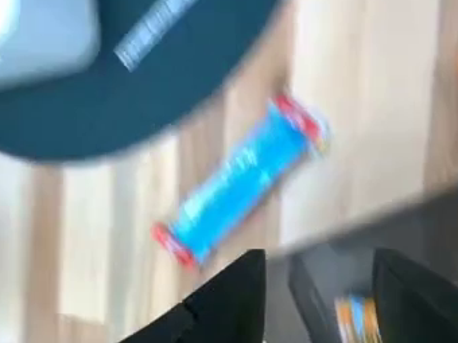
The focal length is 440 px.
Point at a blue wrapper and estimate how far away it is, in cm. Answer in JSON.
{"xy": [220, 203], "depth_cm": 28.0}
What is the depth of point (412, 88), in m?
0.266
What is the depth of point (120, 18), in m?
0.317
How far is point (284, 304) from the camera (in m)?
0.293
